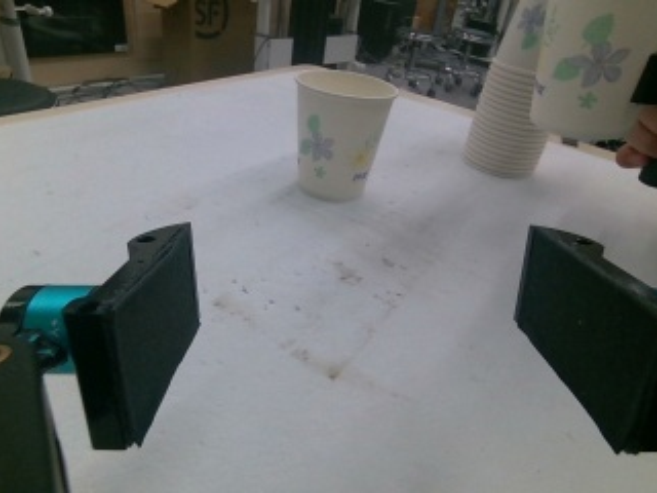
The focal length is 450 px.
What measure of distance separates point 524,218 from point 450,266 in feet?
0.368

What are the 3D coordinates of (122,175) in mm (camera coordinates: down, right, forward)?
(-53, -153, 326)

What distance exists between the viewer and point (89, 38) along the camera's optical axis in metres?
2.390

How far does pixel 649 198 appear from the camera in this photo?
1.434 ft

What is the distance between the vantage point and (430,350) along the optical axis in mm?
221

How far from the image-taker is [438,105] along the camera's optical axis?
61.8 cm

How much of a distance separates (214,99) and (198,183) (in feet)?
0.686

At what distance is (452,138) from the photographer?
50.1 centimetres

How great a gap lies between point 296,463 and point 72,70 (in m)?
2.815

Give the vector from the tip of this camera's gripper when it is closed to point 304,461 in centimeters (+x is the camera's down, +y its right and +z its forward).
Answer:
(7.2, -1.6, 5.0)

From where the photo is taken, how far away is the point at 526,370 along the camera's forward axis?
0.219 m

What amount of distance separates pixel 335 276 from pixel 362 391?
0.263 feet

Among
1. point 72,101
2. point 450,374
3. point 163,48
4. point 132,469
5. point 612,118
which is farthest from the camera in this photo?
point 163,48

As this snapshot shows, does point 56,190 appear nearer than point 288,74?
Yes

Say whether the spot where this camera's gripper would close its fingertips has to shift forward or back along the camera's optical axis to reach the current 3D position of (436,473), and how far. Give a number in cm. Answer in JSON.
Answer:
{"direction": "forward", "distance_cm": 5.4}

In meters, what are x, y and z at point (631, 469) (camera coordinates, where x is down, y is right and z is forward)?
(0.090, 0.122, 0.182)

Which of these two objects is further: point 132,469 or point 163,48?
point 163,48

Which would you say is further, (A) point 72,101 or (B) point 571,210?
(A) point 72,101

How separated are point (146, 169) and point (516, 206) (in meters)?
0.300

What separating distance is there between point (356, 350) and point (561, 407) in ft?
0.314

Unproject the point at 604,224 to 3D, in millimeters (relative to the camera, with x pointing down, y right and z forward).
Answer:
(-18, 228, 372)

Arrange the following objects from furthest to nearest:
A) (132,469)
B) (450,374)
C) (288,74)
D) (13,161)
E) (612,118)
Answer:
(288,74) > (13,161) > (612,118) > (450,374) > (132,469)

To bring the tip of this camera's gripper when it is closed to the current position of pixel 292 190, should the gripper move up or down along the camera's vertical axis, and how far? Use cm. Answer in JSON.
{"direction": "up", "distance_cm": 5.1}

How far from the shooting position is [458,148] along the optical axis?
1.567 feet

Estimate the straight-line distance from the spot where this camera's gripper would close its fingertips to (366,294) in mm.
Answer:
138

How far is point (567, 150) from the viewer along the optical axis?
529mm

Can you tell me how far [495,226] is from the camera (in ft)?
1.115
